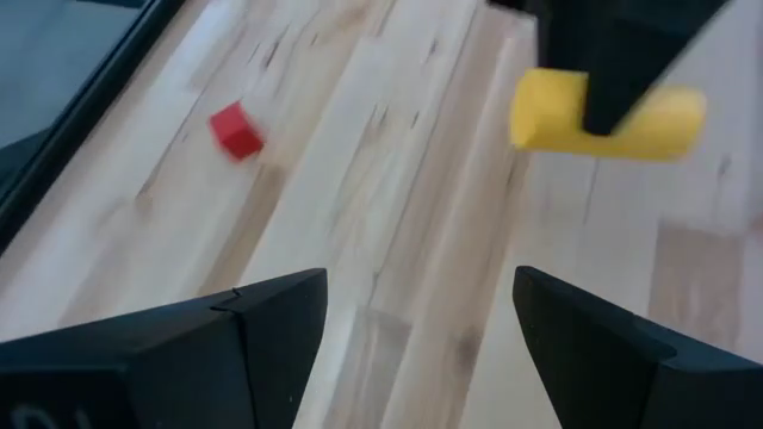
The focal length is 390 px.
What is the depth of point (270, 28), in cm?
38.9
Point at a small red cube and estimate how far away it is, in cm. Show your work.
Location: (236, 132)
Edge pixels: (221, 111), (251, 154)
Span in pixels = √((251 - 221)² + (154 - 111)²) = 52 px
Physical span ≈ 4.1 cm
Depth = focal length · physical span / span in pixels = 390 · 4.1 / 52 = 30.7 cm
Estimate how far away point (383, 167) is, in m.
0.30
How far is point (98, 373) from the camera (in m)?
0.04
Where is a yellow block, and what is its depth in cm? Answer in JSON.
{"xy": [656, 136], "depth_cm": 14.1}
